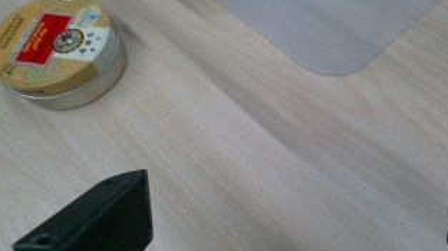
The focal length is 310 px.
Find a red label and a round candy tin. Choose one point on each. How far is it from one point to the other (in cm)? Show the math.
Red label: at (36, 50), depth ≈ 17.4 cm
Round candy tin: at (56, 53), depth ≈ 17.2 cm
Difference in the image plane ≈ 1.2 cm
Depth difference = 17.4 − 17.2 = 0.2 cm
Total distance = √(difference in the image plane² + depth difference²) = √(1.2² + 0.2²) = 1.2 cm
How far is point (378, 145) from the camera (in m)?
0.17
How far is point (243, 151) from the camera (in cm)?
17.0
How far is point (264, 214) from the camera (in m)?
0.16
